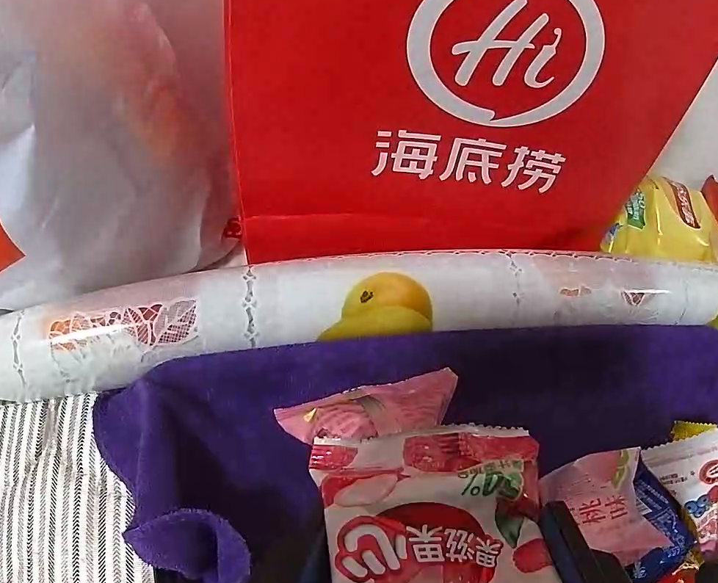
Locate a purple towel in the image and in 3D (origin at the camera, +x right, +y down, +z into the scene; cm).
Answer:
(205, 430), at (-7.0, 5.7, 18.5)

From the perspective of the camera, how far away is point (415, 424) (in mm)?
164

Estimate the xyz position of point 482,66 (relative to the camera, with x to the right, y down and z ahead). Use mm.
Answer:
(47, -99, 171)

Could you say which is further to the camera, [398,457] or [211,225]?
[211,225]

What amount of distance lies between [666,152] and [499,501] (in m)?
0.398

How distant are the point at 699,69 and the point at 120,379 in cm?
31.6

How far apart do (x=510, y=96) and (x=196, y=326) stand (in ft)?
0.553

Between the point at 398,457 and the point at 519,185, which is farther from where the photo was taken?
the point at 519,185

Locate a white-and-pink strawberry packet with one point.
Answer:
(440, 548)

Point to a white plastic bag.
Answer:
(6, 129)

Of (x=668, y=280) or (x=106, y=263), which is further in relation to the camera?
(x=668, y=280)

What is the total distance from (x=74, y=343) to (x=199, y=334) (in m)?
0.063

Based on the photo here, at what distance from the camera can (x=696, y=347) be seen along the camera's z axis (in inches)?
8.91

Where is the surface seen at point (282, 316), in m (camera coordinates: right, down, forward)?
(-0.033, 0.010, 0.193)

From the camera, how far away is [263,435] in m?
0.190

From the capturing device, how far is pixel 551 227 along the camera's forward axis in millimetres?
248

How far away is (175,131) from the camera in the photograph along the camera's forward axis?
0.680 feet

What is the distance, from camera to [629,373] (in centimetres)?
22.6

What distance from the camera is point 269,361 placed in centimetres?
19.5

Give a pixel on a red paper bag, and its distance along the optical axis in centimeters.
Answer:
(491,70), 17.3 centimeters

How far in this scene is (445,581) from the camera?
0.266 ft
